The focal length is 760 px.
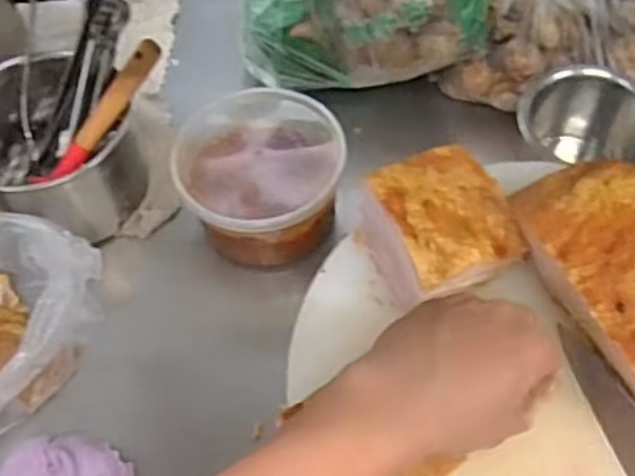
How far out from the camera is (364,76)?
0.725 metres

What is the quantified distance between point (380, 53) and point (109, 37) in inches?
9.47

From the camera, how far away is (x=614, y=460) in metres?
0.474

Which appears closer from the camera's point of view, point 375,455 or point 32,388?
point 375,455

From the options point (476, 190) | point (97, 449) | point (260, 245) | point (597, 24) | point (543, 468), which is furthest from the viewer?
point (597, 24)

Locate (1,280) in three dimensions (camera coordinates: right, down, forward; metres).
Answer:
(-0.281, 0.038, 0.681)

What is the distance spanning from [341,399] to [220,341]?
37.4 centimetres

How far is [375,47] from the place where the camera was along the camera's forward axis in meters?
0.702

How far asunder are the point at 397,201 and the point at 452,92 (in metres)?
0.298

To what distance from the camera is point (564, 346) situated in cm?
52.3

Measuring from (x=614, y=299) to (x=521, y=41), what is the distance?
0.331 meters

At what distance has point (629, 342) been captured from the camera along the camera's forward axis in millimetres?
458

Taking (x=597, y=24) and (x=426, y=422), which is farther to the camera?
(x=597, y=24)

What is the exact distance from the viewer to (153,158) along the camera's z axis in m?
0.753

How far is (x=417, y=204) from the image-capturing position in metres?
0.513

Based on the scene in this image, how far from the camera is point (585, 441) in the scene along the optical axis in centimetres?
48.2

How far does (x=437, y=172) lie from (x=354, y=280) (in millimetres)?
98

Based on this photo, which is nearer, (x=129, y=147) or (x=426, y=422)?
(x=426, y=422)

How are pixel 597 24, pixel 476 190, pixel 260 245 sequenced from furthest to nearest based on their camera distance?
pixel 597 24 > pixel 260 245 > pixel 476 190

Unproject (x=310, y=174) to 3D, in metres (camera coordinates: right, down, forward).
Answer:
(-0.005, -0.054, 0.657)

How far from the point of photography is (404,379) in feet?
1.189

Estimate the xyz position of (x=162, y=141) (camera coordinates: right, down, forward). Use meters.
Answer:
(-0.155, -0.096, 0.769)

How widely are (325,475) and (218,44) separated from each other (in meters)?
0.621
